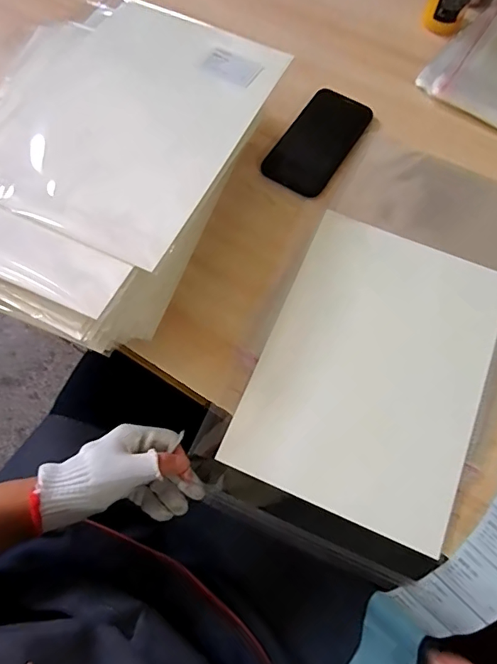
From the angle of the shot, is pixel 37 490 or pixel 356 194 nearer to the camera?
pixel 37 490

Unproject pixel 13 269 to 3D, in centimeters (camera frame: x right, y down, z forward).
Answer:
(-20.4, -5.5, 41.1)

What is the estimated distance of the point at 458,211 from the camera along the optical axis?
52.5 cm

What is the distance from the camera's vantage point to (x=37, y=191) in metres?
0.431

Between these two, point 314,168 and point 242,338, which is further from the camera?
point 314,168

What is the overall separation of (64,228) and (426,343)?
35.6cm

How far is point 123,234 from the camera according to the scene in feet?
1.363

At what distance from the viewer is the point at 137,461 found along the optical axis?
39.8 cm

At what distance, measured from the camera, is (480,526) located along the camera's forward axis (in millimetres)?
410

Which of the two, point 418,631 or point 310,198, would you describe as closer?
point 418,631

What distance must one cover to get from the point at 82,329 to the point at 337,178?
1.079 feet

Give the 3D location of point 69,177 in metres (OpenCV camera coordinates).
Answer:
(-0.165, -0.143, 0.439)

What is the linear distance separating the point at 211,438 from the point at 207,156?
0.265 metres

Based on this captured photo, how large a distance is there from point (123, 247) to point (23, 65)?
0.256 metres

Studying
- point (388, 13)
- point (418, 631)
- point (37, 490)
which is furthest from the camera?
point (388, 13)

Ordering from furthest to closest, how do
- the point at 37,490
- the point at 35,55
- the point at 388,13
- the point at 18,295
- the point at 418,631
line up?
1. the point at 388,13
2. the point at 35,55
3. the point at 418,631
4. the point at 18,295
5. the point at 37,490

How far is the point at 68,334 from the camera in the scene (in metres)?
0.391

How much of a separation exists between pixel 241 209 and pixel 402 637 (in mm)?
456

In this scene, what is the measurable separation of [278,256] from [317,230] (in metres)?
0.053

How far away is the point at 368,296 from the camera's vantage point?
0.482 metres

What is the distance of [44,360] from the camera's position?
4.236 feet

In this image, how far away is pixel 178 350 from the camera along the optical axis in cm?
46.9

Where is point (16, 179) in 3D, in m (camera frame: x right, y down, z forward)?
(-0.212, -0.139, 0.432)
